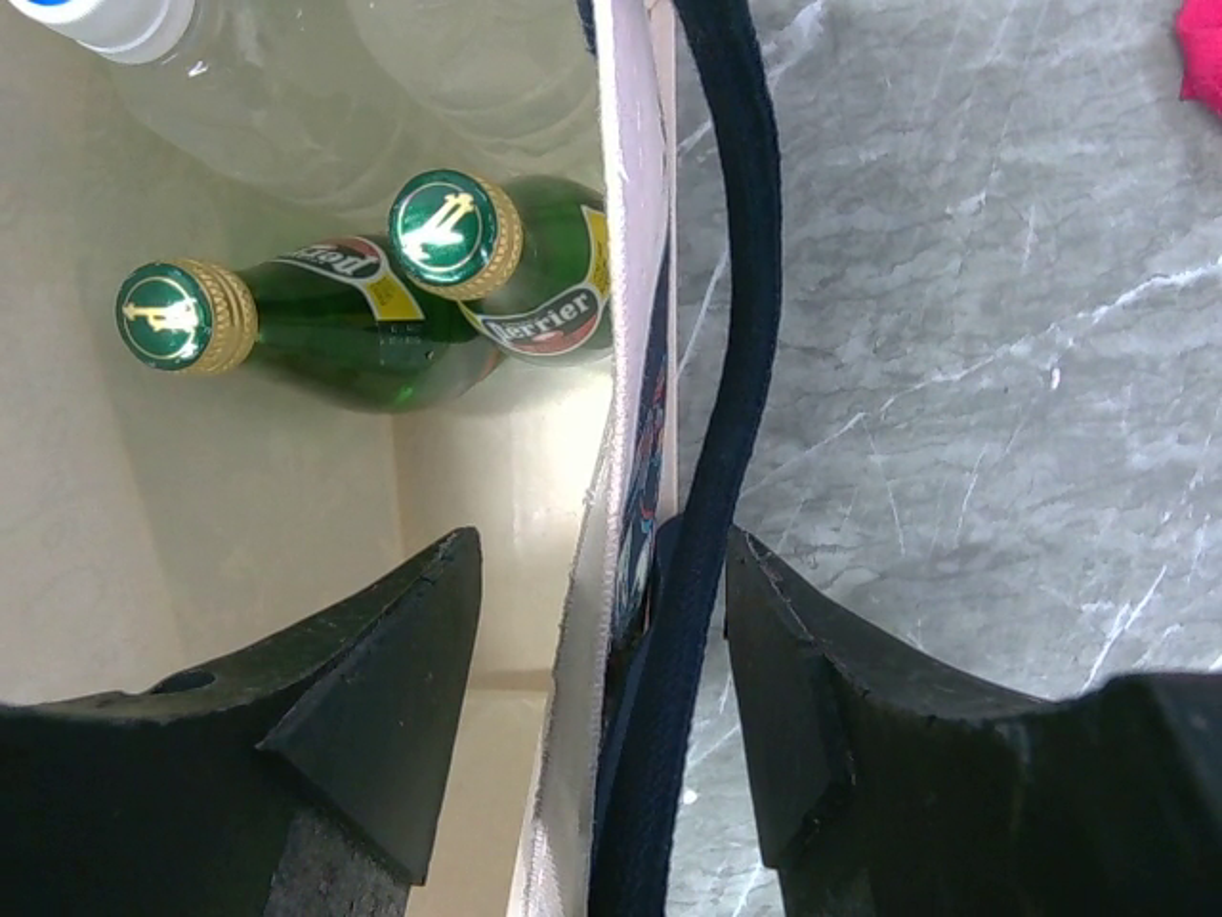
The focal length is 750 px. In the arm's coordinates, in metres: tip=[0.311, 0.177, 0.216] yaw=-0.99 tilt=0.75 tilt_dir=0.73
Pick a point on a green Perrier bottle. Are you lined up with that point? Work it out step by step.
Green Perrier bottle: pixel (325, 314)
Going straight down, the gripper lands at: (681, 437)
Error right in the image ≈ -0.092 m
Error up in the image ≈ 0.050 m
Image right, in the arm's axes = (cos(yaw), sin(yaw)) = (cos(-0.99), sin(-0.99)) = (0.549, -0.836)
Image up, in the arm's axes = (-sin(yaw), cos(yaw)) = (0.836, 0.549)
Move = error right × image right + error up × image up = -0.092 × (0.549, -0.836) + 0.050 × (0.836, 0.549) = (-0.009, 0.104) m
Target = tip + move = (0.311, 0.177) + (-0.009, 0.104) = (0.302, 0.281) m
Length of the move = √((-0.009)² + 0.104²) = 0.104 m
Lined up (within 0.02 m)? 0.104 ≥ 0.02, so no
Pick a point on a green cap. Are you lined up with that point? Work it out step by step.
Green cap: pixel (455, 228)
Going straight down, the gripper lands at: (681, 437)
Error right in the image ≈ -0.034 m
Error up in the image ≈ 0.065 m
Image right, in the arm's axes = (cos(yaw), sin(yaw)) = (cos(-0.99), sin(-0.99)) = (0.549, -0.836)
Image up, in the arm's axes = (-sin(yaw), cos(yaw)) = (0.836, 0.549)
Move = error right × image right + error up × image up = -0.034 × (0.549, -0.836) + 0.065 × (0.836, 0.549) = (0.036, 0.064) m
Target = tip + move = (0.311, 0.177) + (0.036, 0.064) = (0.347, 0.241) m
Length of the move = √(0.036² + 0.064²) = 0.073 m
Lined up (within 0.02 m)? 0.073 ≥ 0.02, so no
